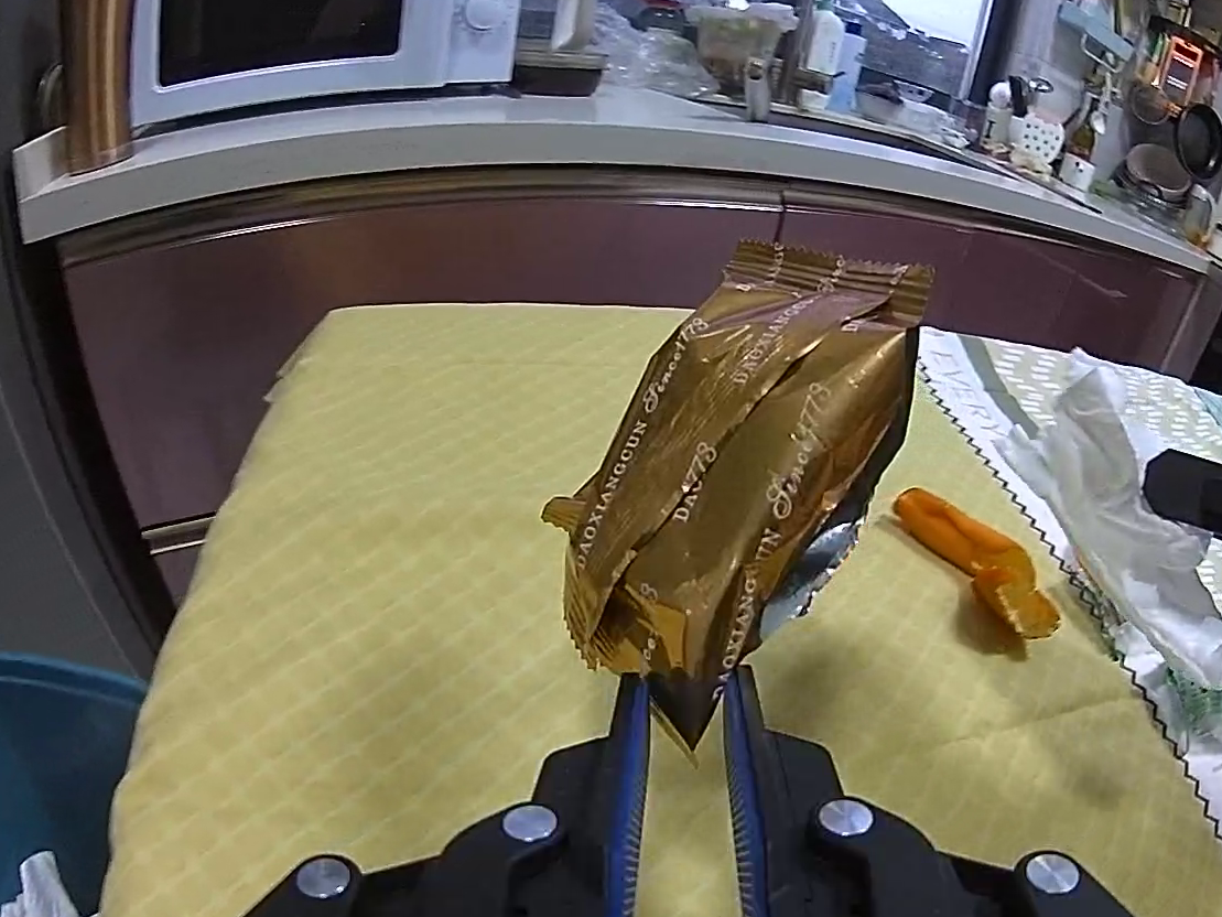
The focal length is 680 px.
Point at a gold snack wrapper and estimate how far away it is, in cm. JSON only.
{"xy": [746, 482], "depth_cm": 11.8}
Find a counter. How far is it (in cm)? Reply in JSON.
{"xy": [564, 127], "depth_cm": 52.8}
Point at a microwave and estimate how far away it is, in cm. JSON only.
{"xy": [322, 3], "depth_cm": 48.1}
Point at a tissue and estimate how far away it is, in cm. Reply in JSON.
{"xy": [1112, 493], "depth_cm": 16.3}
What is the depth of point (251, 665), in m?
0.178
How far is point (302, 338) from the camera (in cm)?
53.9
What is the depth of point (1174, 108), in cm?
147.3
